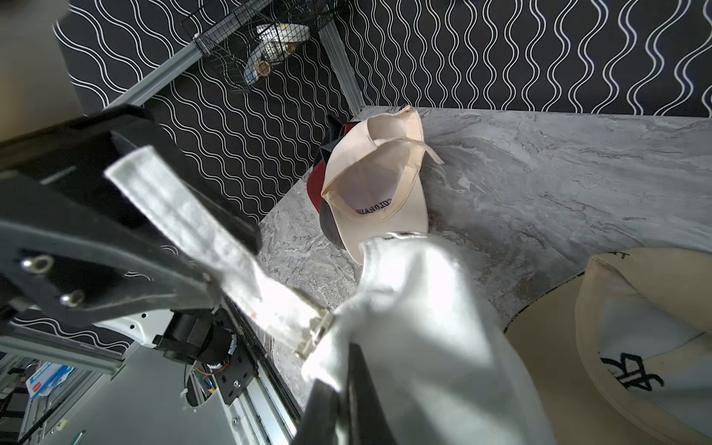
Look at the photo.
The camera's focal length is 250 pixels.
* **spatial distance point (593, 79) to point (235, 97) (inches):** 31.2
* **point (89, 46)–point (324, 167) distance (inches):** 19.4
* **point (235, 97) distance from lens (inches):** 26.6
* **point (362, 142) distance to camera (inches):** 18.3
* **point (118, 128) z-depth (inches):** 4.9
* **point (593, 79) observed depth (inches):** 18.3
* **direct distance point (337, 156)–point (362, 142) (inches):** 2.1
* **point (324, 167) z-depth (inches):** 21.6
